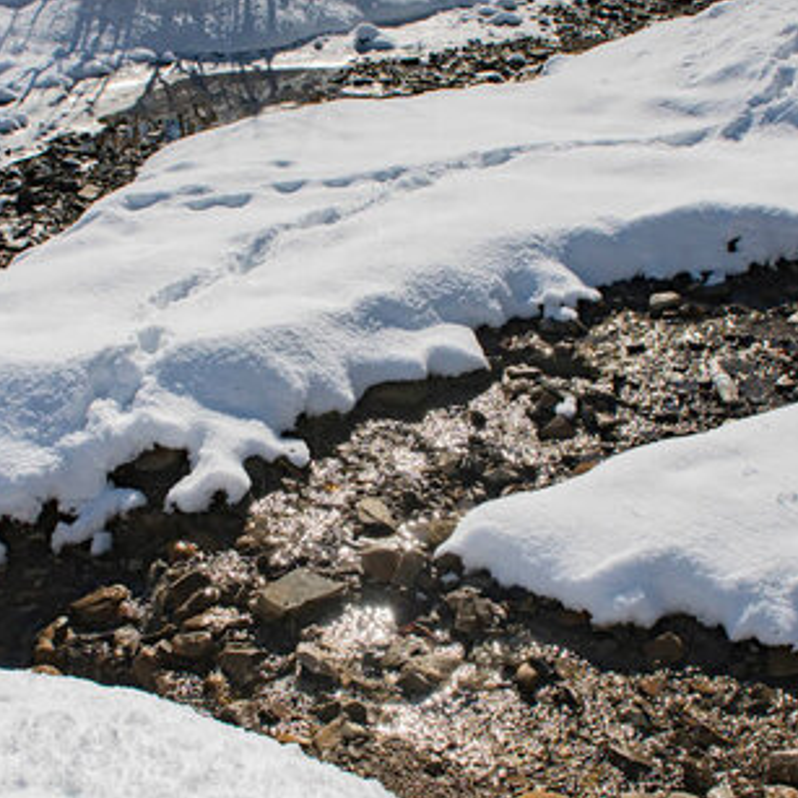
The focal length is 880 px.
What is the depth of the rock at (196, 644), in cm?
250.8
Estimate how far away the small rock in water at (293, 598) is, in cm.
262.1
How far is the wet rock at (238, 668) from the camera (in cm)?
246.7
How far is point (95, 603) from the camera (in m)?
2.672
